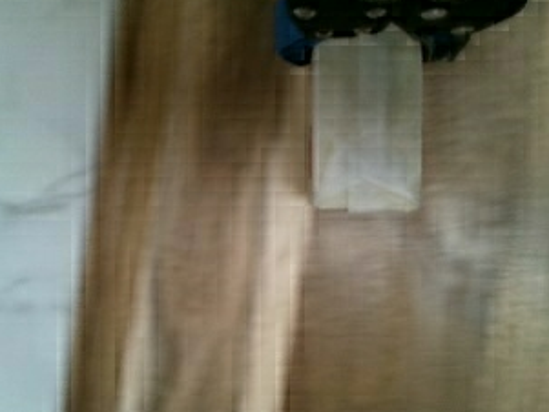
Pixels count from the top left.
**Question:** What's the range from the camera to the surface at <402, 214>?
(A) 11.9 cm (B) 22.0 cm
**Answer:** B

**Question:** What's the 3D distance the surface at <402, 214> to the surface at <113, 360>?
(A) 13.3 cm (B) 7.2 cm
**Answer:** A

**Question:** From the camera, how far is the surface at <269, 164>?
(A) 22.5 cm (B) 42.8 cm
**Answer:** A

**Question:** How far apart are the surface at <263, 68> and the surface at <383, 327> in real space, point to point?
(A) 2.7 cm (B) 1.4 cm (C) 5.6 cm (D) 11.3 cm
**Answer:** D

**Question:** I'd like to know the distance between the surface at <152, 237> and the surface at <269, 164>.
(A) 3.4 cm (B) 5.8 cm
**Answer:** B

**Question:** Tell me the distance from the viewpoint to the surface at <462, 237>.
(A) 126.7 cm (B) 70.5 cm (C) 39.2 cm (D) 21.8 cm
**Answer:** D

**Question:** Estimate the distance between the camera and the surface at <152, 237>.
(A) 23.2 cm (B) 38.5 cm (C) 14.0 cm
**Answer:** A

